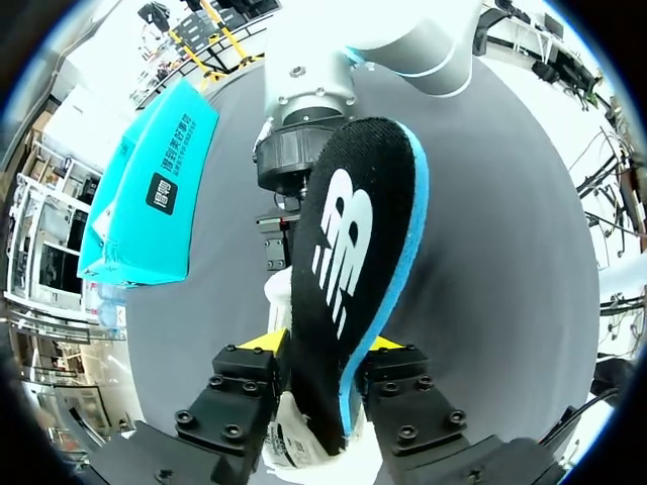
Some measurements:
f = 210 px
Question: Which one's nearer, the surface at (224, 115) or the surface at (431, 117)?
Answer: The surface at (431, 117).

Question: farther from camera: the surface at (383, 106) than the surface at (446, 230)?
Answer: Yes.

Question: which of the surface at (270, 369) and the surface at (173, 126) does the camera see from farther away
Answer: The surface at (173, 126).

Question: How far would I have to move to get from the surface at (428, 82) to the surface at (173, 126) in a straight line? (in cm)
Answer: 40.8 centimetres.

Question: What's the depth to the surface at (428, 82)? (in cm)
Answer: 16.7 centimetres.

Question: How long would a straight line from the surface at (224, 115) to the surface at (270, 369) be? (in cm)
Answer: 52.8 centimetres.

